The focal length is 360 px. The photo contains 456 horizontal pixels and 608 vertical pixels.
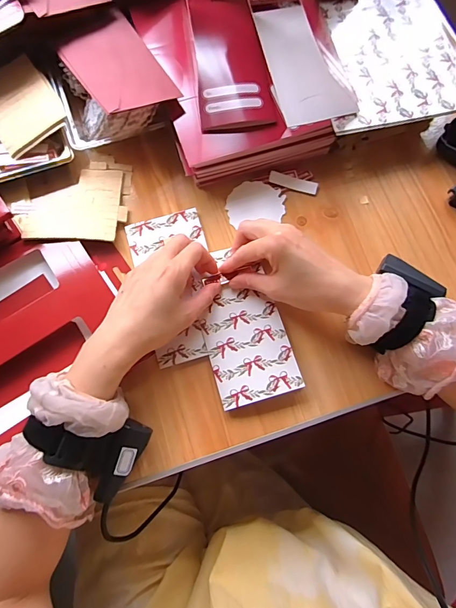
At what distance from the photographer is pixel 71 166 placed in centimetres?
45.2

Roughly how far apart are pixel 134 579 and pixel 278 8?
0.74 metres

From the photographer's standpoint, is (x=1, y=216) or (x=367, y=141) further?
(x=367, y=141)

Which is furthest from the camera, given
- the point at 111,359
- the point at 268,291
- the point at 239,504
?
the point at 239,504

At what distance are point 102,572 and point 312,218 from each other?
0.49m

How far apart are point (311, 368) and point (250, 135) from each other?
277 mm

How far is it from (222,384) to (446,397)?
22.6cm

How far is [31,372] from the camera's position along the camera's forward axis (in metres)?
0.42

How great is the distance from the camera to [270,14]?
1.539 feet

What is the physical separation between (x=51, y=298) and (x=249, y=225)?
0.23 metres

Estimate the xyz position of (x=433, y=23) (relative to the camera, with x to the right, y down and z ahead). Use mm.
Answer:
(270, -370, 476)

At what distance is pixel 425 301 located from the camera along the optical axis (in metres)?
0.35

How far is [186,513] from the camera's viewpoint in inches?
18.85

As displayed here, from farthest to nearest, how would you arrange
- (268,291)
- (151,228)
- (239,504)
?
(239,504)
(151,228)
(268,291)

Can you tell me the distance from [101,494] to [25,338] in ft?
0.57

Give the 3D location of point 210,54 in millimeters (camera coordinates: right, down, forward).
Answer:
(-23, -328, 475)

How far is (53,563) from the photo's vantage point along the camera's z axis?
315 millimetres

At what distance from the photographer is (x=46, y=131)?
0.43 meters

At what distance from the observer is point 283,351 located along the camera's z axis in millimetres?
379

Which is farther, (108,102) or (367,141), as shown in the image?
(367,141)

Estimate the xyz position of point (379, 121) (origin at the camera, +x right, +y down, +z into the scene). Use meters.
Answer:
(0.177, -0.213, 0.422)

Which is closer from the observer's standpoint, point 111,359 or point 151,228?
point 111,359

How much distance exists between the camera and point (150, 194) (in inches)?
17.48
